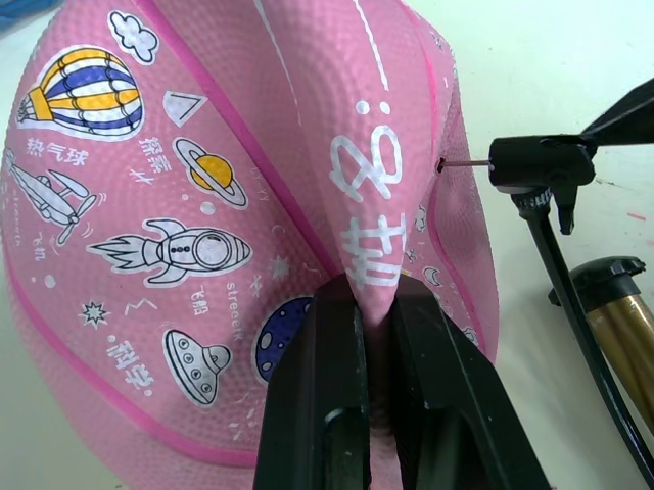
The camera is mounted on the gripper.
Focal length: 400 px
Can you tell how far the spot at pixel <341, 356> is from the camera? Somewhere near 2.4 in.
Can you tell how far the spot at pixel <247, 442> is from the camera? Somewhere near 3.5 in.
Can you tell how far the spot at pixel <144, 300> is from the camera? Somewhere near 3.4 in.
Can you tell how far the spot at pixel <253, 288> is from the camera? Somewhere near 3.7 in.
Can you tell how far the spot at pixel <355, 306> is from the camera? Somewhere near 2.7 in.
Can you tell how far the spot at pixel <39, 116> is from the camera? Somewhere near 3.5 in.
